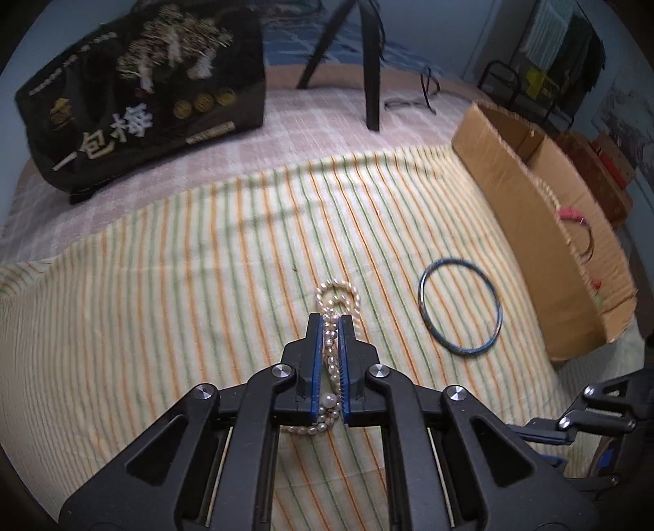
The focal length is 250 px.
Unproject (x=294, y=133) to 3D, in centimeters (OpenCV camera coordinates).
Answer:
(-3.2, -12.1, 22.3)

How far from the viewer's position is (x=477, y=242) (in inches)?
7.14

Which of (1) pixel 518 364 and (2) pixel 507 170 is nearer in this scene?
(1) pixel 518 364

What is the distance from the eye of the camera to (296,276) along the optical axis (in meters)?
0.148

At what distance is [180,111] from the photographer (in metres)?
0.163

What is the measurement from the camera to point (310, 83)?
0.295 m

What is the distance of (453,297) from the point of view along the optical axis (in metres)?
0.154

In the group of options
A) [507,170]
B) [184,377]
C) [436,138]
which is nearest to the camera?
[184,377]

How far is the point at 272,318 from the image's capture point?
0.135m

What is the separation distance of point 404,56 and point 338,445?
0.860 meters

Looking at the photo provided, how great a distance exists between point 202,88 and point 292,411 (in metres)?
0.231

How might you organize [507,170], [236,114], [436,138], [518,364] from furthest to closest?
[436,138], [236,114], [507,170], [518,364]

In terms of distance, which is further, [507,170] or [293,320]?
[507,170]

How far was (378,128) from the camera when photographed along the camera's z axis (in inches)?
9.89

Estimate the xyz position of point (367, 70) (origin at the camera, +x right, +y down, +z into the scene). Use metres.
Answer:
(0.043, -0.201, 0.215)

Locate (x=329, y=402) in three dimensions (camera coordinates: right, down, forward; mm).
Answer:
(1, 75, 115)

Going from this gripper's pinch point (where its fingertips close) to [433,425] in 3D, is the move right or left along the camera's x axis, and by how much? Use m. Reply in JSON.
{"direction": "right", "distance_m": 0.033}

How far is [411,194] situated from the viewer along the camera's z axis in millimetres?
194

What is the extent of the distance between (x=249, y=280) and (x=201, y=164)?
122 millimetres

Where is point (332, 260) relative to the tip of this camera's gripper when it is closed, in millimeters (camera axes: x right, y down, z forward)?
(3, -33, 26)

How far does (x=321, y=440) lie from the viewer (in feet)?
0.344

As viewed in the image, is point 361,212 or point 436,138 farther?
point 436,138

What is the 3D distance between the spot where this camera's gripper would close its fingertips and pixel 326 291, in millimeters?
22

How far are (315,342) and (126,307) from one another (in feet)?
0.411

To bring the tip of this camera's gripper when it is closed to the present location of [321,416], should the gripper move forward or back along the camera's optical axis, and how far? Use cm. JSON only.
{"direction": "back", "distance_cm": 2.0}

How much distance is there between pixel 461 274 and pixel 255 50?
0.247 meters

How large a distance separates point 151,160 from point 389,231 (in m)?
0.220
